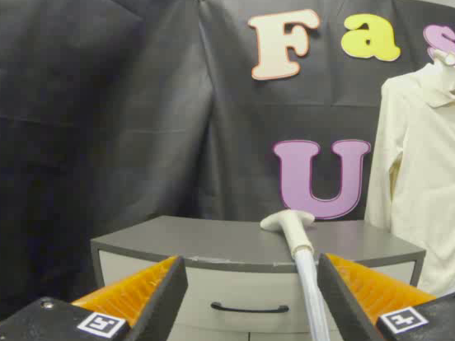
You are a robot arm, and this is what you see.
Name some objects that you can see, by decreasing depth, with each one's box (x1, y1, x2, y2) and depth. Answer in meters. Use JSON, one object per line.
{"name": "yellow letter a", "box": [341, 14, 401, 62], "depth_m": 0.911}
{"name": "purple letter u", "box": [274, 140, 371, 220], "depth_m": 0.884}

